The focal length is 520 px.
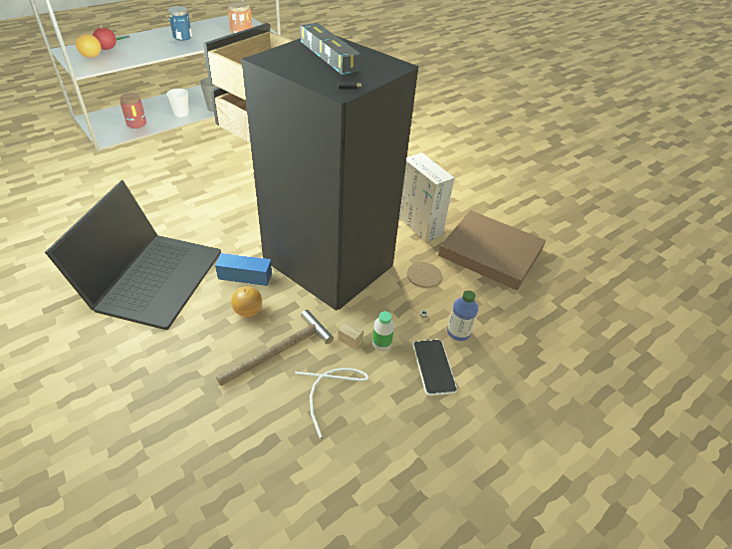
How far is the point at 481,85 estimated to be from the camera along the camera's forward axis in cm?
248.0

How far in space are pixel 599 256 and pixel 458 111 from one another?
97.5cm

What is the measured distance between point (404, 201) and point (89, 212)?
90.1cm

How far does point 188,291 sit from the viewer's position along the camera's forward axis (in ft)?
4.627

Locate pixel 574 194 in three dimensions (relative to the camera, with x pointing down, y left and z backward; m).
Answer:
(-0.283, -0.737, -1.865)

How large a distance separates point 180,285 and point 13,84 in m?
1.572

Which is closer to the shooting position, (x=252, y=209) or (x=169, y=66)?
(x=252, y=209)

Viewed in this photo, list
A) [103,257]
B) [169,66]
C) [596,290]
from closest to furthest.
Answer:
[103,257]
[596,290]
[169,66]

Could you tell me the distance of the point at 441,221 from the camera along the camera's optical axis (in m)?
1.611

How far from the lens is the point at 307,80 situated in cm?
106.1

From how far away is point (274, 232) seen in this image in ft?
4.616

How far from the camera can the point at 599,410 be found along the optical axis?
4.047 feet

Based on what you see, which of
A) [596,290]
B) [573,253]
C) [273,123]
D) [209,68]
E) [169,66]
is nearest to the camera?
[273,123]

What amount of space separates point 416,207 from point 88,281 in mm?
942

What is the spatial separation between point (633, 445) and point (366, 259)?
2.488 feet

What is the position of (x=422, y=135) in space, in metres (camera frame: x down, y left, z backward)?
(-0.564, -0.229, -2.112)

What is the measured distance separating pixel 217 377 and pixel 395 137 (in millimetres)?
690

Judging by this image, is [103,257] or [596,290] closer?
[103,257]

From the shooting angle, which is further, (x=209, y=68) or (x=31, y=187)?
(x=31, y=187)

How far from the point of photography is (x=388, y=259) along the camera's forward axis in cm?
150.1

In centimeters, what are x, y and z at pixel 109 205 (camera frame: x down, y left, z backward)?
(-18.7, 69.7, -140.0)

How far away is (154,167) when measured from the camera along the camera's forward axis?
184.3cm

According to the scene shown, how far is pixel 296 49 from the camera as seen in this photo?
3.848ft
